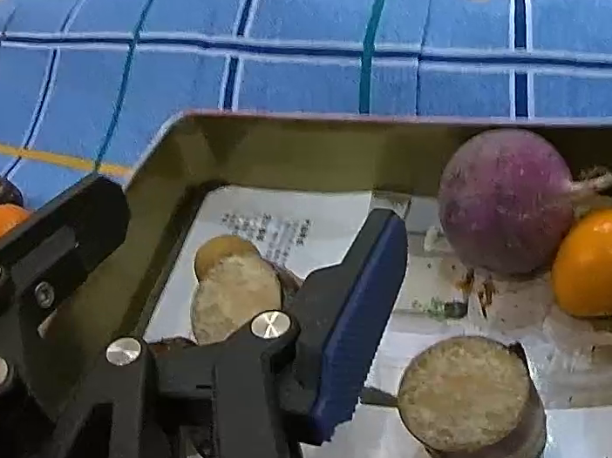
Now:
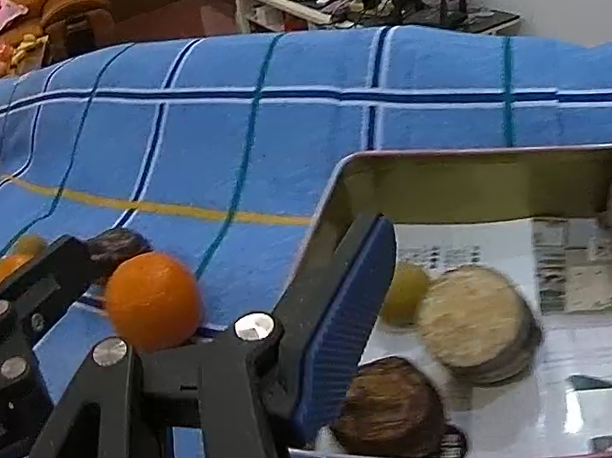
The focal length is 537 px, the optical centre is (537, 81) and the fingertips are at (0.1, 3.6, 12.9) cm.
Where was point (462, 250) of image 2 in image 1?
[293, 223]
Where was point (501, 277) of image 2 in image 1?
[274, 269]
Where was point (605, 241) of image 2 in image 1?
[442, 230]
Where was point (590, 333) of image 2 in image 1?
[398, 338]
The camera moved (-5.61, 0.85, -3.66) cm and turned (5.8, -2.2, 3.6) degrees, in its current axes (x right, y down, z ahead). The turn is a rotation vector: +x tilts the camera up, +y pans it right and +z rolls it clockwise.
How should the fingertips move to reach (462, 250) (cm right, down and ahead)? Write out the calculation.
Same point in image 1: (293, 223)
Lens distortion: too large to triangulate
Depth ≈ 23.8 cm
Right of the camera ≈ -3.5 cm
Down from the camera ≈ 7.8 cm
From the fingertips = (right, down, depth) - fingertips = (-3.5, 7.8, 23.8) - (0.1, 3.6, 12.9) = (-3.6, 4.2, 10.9) cm
If I closed now, would that point be between the fingertips? no
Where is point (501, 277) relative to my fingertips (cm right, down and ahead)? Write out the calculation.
Same point in image 1: (274, 269)
Lens distortion: too large to triangulate
Depth ≈ 16.8 cm
Right of the camera ≈ -1.2 cm
Down from the camera ≈ 6.4 cm
From the fingertips = (right, down, depth) - fingertips = (-1.2, 6.4, 16.8) - (0.1, 3.6, 12.9) = (-1.3, 2.8, 3.9) cm
If I closed now, would that point be between the fingertips? no
